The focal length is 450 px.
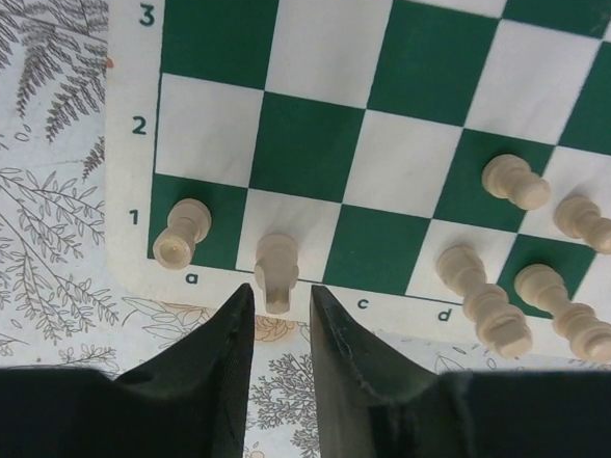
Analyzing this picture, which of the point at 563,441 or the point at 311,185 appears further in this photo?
the point at 311,185

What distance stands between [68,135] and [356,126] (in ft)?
0.354

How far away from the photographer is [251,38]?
153 millimetres

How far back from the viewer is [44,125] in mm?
163

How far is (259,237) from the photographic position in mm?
183

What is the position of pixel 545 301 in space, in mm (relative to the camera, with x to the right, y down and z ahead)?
(96, 29, 183)

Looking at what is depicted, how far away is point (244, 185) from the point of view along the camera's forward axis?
17.4 centimetres

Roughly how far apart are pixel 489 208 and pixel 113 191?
14.9cm

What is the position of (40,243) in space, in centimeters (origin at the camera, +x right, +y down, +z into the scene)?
(-11.1, 0.6, 18.2)

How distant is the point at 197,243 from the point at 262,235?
2.7 centimetres

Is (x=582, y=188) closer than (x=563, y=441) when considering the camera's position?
No

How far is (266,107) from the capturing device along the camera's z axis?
0.163m

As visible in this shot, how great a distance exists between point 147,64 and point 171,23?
0.017m

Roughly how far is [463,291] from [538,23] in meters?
0.097

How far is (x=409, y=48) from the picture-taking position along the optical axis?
0.157m

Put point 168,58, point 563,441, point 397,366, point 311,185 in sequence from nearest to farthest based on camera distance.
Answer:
point 563,441
point 397,366
point 168,58
point 311,185

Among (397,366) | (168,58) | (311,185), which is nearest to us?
(397,366)

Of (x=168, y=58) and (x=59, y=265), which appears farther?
(x=59, y=265)

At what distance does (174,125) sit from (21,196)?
70 millimetres

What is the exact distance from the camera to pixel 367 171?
17.4 cm

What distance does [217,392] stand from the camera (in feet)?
0.231

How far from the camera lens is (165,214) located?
0.583 ft

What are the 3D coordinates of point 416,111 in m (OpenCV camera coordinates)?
(0.040, -0.043, 0.165)
